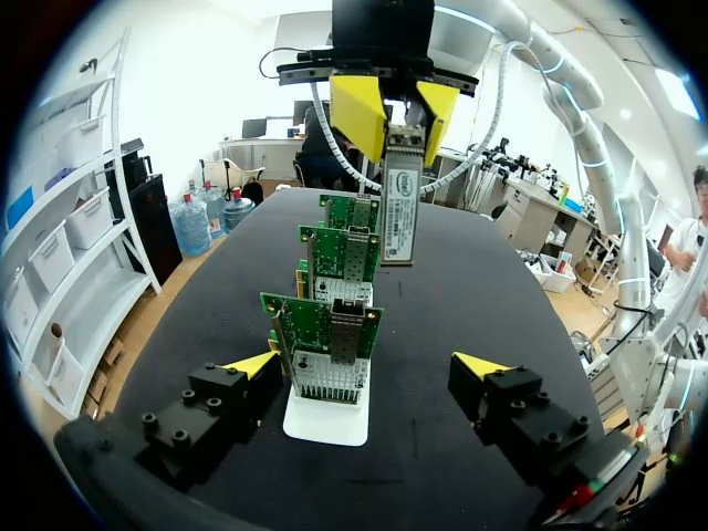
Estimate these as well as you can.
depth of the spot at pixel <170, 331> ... 0.23 meters
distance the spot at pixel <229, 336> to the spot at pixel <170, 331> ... 0.10 meters
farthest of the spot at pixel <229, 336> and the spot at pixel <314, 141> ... The spot at pixel <314, 141>
